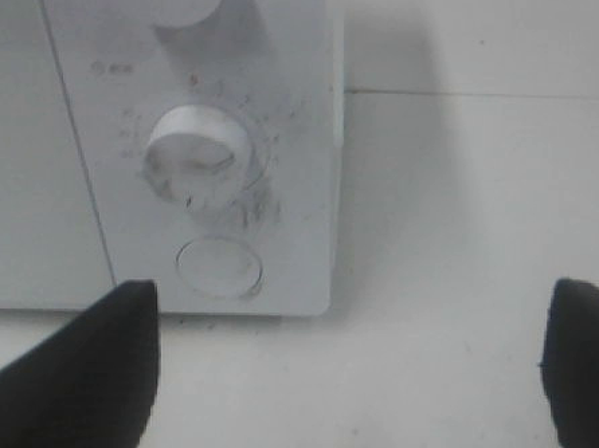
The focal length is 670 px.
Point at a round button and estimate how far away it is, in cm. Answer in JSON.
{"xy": [222, 267], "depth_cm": 28.5}
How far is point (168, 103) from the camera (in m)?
0.24
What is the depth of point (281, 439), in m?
0.27
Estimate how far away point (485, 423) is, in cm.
27.7
